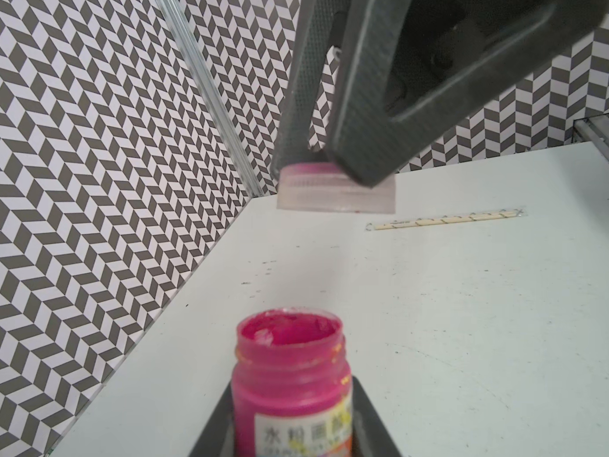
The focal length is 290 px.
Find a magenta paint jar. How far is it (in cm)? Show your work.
Pixel: (275, 404)
Opposite edges: (231, 384), (351, 384)
Size in the image = 351 - 231 = 120 px
Physical size ≈ 3.1 cm
Depth = focal length × physical size / size in the image = 290 × 3.1 / 120 = 7.5 cm
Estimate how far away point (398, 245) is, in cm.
44.2
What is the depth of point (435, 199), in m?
0.493
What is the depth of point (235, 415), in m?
0.077
